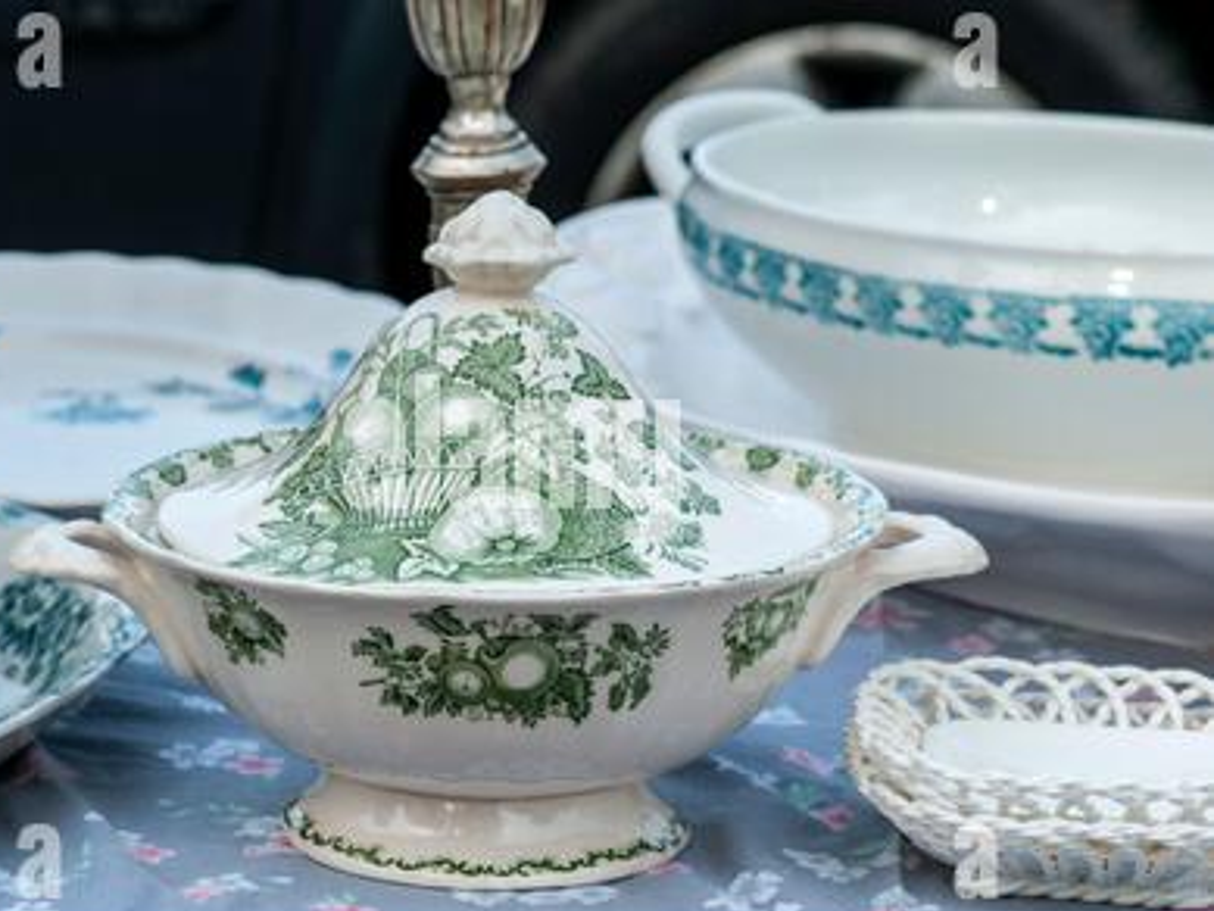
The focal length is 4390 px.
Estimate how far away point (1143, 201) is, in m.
1.780
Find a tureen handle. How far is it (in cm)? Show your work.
Position in the image: (703, 126)
Edges: (644, 160), (797, 95)
Apparent size = sqrt((797 - 644)**2 + (160 - 95)**2) = 166 px
True size ~ 7.1 cm
Depth = focal length * true size / apparent size = 4390 * 7.1 / 166 = 187.8 cm
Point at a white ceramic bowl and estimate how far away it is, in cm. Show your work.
Position in the image: (500, 675)
Edges: (32, 572), (978, 563)
Apparent size = sqrt((978 - 32)**2 + (572 - 563)**2) = 946 px
True size ~ 27.4 cm
Depth = focal length * true size / apparent size = 4390 * 27.4 / 946 = 127.2 cm
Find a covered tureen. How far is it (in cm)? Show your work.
Position in the image: (494, 578)
Edges: (26, 569), (981, 560)
Apparent size = sqrt((981 - 26)**2 + (569 - 560)**2) = 955 px
True size ~ 28.1 cm
Depth = focal length * true size / apparent size = 4390 * 28.1 / 955 = 129.2 cm
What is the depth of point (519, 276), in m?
1.311
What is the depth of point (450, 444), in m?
1.296
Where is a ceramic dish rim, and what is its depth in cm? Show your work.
Position in the image: (507, 597)
Edges: (101, 516), (869, 541)
Apparent size = sqrt((869 - 101)**2 + (541 - 516)**2) = 768 px
True size ~ 22.7 cm
Depth = focal length * true size / apparent size = 4390 * 22.7 / 768 = 129.8 cm
